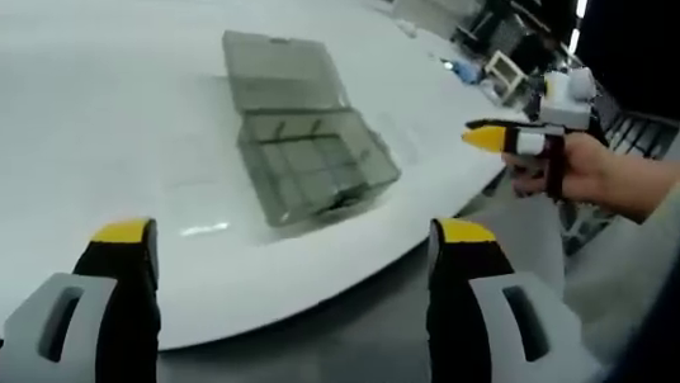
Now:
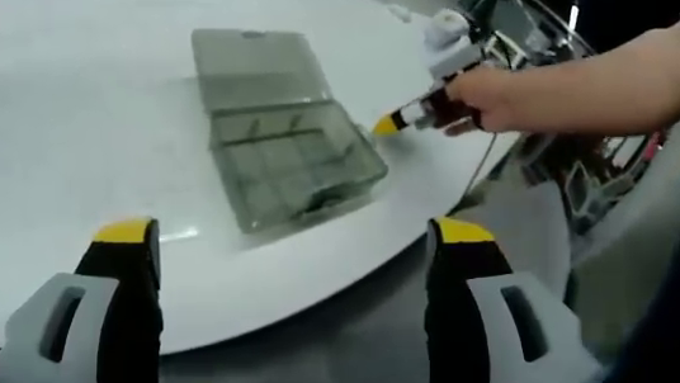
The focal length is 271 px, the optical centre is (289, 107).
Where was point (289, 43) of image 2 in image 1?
[311, 52]
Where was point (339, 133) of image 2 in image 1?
[355, 139]
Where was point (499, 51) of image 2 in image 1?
[499, 71]
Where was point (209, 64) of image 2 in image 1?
[240, 65]
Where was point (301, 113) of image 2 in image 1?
[321, 118]
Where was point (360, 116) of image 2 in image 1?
[375, 123]
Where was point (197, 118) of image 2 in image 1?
[223, 116]
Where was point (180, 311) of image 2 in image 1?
[209, 302]
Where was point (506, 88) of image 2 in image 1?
moved
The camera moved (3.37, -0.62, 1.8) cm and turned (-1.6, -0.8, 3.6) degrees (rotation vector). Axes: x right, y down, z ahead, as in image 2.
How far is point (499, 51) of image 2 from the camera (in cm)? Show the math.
Same point in image 1: (499, 71)
Lens distortion: too large to triangulate
Depth by eye ≈ 97.3 cm
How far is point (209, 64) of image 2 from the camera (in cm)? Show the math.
Same point in image 1: (240, 65)
Lens distortion: small
Corrected for the turn = (240, 65) rotated by (1.6, 0.8, -3.6) degrees = (241, 60)
Parallax in x = 241 - 209 = 32 px
Pixels from centre = 241 - 289 = -48 px
Depth = (focal length × move right - pixels from centre × move ahead) / parallax = (271 × 3.37 - (-48) × 1.8) / 32 = (913.27 - (-86.4)) / 32 = 999.67 / 32 = 31.2 cm
